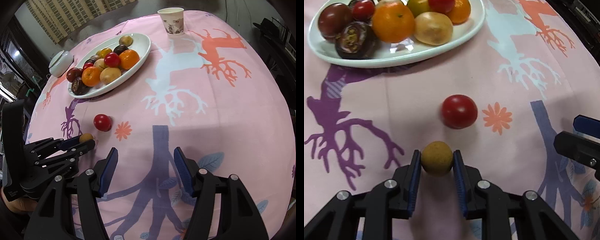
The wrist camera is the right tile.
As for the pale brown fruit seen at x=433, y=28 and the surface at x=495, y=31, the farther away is the surface at x=495, y=31.
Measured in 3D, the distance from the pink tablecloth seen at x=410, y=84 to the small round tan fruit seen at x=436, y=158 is 8.2 cm.
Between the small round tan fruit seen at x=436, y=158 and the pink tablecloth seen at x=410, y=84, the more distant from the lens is the pink tablecloth.
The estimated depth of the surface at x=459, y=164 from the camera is 10.3 cm.
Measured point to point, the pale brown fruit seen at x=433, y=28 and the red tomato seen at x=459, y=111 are 9.1 cm apart.
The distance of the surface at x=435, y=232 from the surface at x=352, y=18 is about 23.0 cm.
